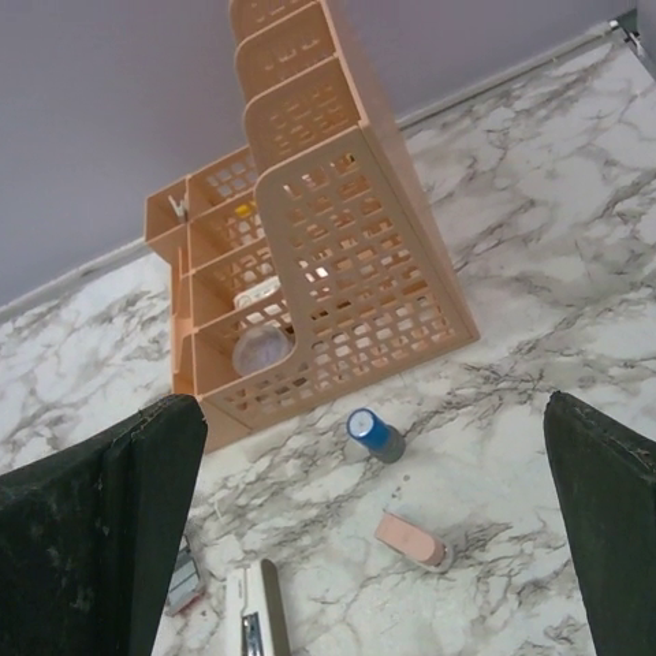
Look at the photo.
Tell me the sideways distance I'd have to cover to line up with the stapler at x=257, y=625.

10.7 cm left

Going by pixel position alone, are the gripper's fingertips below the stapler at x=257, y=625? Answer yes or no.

No

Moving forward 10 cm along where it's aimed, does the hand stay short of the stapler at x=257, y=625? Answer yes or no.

No

